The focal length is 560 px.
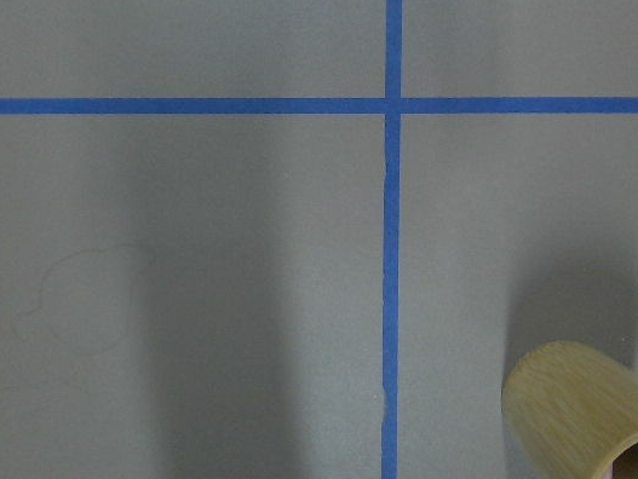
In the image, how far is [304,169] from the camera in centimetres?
35.5

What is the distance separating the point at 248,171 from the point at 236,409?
156mm

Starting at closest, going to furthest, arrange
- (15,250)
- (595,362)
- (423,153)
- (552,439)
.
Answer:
(552,439), (595,362), (423,153), (15,250)

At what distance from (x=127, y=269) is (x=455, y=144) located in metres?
0.23

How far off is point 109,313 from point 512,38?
31.1 centimetres

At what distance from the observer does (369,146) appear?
13.81 inches

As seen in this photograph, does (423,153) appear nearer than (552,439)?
No

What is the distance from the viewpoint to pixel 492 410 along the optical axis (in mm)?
363

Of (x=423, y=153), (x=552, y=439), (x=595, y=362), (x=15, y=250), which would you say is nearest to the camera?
(x=552, y=439)

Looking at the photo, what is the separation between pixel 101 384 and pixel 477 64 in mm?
318

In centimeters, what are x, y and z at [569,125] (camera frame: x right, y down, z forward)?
(15.7, -7.2, 34.2)

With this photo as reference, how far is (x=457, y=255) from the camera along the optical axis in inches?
13.95

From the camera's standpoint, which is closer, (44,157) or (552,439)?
(552,439)

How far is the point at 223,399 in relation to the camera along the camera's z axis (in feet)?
1.23

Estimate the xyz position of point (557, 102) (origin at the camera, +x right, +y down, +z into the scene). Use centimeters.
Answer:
(14.9, -8.6, 34.0)

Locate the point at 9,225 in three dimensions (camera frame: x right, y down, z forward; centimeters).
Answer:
(-20.0, -0.9, 37.0)

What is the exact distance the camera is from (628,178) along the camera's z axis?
0.34 metres

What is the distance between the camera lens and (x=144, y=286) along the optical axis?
0.37m

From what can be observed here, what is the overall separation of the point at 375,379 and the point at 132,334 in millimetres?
161

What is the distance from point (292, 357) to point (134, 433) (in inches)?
4.58

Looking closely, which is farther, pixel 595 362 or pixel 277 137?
pixel 277 137

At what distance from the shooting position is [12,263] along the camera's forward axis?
37.3cm

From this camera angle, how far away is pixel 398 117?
34.8 centimetres
